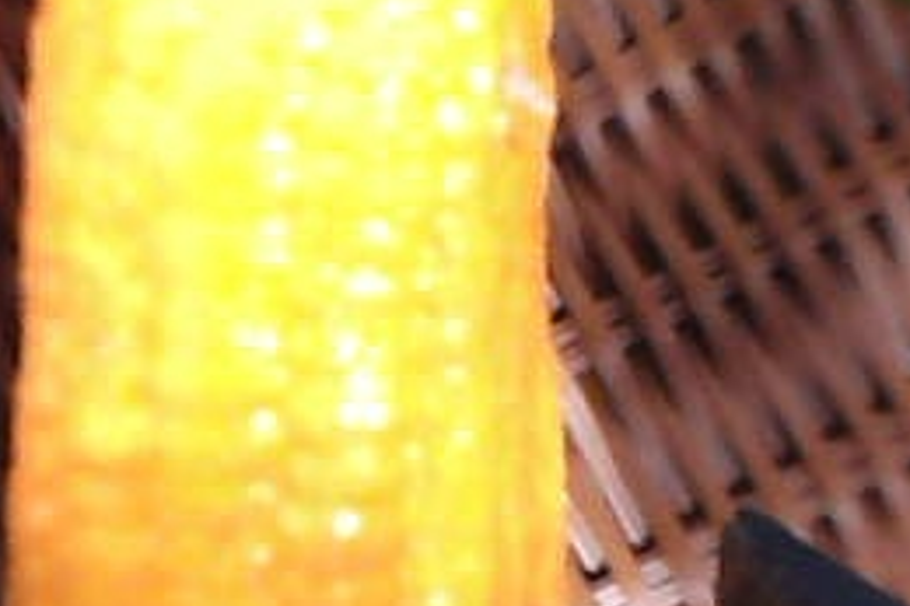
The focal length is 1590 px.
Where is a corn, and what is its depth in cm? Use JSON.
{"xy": [285, 429], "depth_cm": 11.7}
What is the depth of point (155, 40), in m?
0.119
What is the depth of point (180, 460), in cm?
11.8
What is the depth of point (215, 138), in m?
0.117
